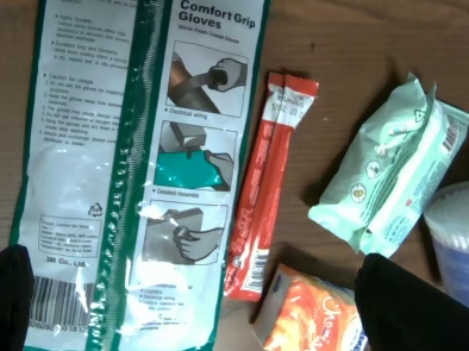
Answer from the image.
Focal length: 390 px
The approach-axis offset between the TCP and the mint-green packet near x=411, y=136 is 164 millimeters.
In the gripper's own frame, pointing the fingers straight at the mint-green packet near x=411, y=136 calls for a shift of 144 millimeters to the right and 42 millimeters down.
